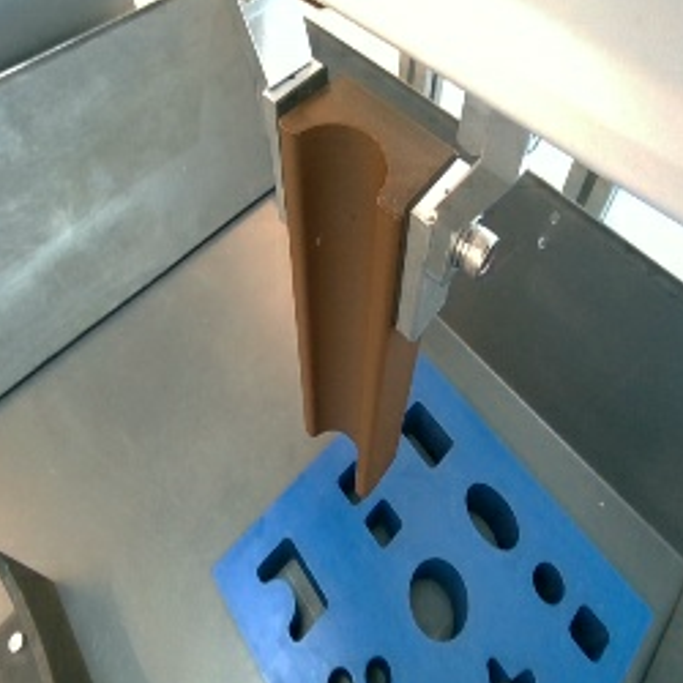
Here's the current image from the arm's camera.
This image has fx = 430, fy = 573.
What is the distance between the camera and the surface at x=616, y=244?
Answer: about 32 cm
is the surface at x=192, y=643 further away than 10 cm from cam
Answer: yep
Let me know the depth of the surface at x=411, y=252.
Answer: about 11 cm
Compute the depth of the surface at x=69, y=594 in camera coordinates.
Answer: about 35 cm
